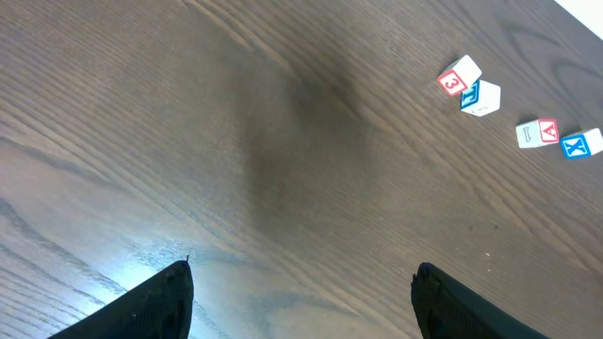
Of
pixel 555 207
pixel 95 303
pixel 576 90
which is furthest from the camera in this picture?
pixel 576 90

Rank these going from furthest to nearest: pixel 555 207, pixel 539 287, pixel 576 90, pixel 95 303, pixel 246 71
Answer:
pixel 576 90
pixel 555 207
pixel 539 287
pixel 246 71
pixel 95 303

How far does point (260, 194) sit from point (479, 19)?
373mm

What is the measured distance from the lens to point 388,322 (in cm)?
31.3

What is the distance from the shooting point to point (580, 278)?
388mm

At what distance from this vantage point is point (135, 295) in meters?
0.07

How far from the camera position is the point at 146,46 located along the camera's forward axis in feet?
0.96

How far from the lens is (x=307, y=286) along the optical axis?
29.7 cm

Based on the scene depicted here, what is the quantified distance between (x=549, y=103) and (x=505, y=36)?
0.11 metres

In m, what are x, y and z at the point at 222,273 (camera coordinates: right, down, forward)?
(-0.074, 0.095, 0.279)

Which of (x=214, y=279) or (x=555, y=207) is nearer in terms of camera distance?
(x=214, y=279)

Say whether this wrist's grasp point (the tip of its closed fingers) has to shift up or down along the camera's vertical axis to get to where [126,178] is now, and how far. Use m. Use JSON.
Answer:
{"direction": "up", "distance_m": 0.026}

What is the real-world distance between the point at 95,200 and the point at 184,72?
0.462 feet

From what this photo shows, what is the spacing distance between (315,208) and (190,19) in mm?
229

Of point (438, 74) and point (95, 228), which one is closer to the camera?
point (95, 228)

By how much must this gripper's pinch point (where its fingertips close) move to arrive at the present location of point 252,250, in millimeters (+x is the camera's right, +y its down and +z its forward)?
(-47, 42, 194)

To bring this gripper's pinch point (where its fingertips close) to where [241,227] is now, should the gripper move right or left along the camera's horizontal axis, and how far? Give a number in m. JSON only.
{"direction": "left", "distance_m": 0.058}

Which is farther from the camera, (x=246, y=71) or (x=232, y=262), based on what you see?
(x=246, y=71)

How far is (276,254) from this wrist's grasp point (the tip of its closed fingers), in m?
0.21

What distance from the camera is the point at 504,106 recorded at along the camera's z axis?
39.5cm

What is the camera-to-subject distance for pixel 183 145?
28.7cm

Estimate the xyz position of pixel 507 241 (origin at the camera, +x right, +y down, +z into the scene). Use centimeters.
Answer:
(24.7, 8.6, 36.7)

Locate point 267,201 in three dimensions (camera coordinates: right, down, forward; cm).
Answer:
(-3.6, 3.1, 29.9)

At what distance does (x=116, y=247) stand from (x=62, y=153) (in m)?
0.09

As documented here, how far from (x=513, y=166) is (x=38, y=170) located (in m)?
0.51

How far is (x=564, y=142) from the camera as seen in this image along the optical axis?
405 millimetres

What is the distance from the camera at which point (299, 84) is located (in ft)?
1.07
